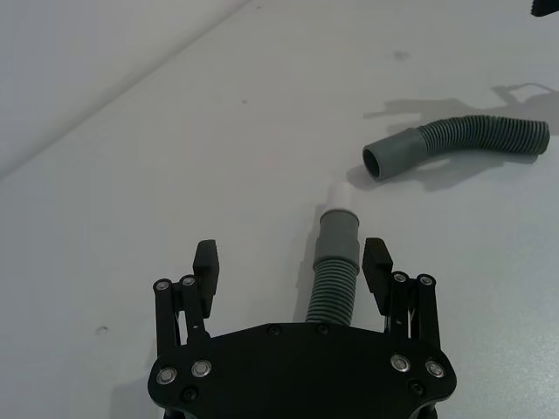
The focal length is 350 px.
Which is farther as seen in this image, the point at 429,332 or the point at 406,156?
the point at 406,156

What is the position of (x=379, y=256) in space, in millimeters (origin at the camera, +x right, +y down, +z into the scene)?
(44, 20, 151)

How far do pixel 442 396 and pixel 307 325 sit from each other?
4.1cm

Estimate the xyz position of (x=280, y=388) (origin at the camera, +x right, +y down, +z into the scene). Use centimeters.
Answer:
(0.1, 4.7, 9.1)

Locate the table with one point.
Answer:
(131, 175)

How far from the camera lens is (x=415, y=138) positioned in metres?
0.25

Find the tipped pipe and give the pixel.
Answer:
(337,278)

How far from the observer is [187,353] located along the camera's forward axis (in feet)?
0.33

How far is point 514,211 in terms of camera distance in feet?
0.74

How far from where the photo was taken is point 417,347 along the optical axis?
10.4 centimetres

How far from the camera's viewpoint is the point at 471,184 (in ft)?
0.81

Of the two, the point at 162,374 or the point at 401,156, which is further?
the point at 401,156

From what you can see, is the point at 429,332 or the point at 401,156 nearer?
the point at 429,332

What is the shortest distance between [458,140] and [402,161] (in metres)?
0.05

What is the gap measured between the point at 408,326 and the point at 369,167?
0.16 m

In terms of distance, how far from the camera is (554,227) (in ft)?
0.71

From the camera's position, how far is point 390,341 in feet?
0.34

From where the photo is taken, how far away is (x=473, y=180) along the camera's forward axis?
250mm

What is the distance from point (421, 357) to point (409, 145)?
18.0 centimetres
